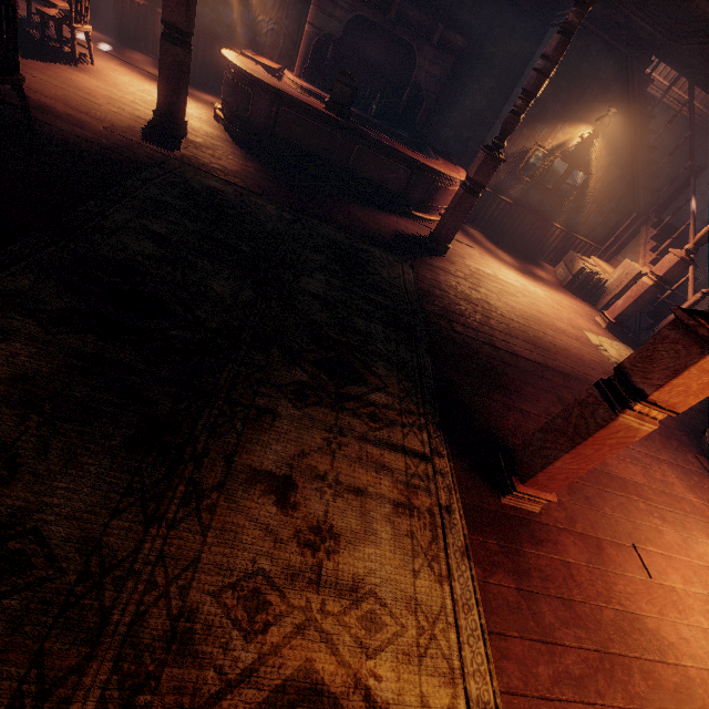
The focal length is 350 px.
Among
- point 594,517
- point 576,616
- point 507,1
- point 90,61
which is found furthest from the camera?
point 507,1

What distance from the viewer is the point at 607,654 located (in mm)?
2127

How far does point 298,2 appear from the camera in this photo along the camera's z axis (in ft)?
23.4

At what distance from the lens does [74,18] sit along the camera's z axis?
17.1 ft

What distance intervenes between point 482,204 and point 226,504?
8490 millimetres

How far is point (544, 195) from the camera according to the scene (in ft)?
26.5

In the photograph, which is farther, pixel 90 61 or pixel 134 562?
pixel 90 61

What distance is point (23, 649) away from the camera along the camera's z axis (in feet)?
4.04

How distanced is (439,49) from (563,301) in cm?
571

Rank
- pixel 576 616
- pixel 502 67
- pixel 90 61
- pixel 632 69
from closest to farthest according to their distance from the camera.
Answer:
pixel 576 616, pixel 90 61, pixel 632 69, pixel 502 67

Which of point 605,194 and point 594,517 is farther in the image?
point 605,194

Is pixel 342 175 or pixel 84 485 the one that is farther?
pixel 342 175

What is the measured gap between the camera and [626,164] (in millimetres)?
7629

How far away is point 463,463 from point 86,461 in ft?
7.94

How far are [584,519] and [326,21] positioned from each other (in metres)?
9.23

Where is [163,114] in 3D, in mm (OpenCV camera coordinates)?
(-2681, -3364, 4973)

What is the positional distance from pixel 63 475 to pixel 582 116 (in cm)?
966

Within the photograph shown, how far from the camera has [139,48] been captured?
7629mm

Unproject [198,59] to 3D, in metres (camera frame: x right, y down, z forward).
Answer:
(-3.39, -6.43, 7.71)

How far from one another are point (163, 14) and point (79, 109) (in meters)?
1.56

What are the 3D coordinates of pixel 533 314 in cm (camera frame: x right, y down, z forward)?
(298, -67, 591)

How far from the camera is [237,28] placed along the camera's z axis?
7398mm

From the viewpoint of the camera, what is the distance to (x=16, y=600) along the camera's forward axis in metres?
1.30
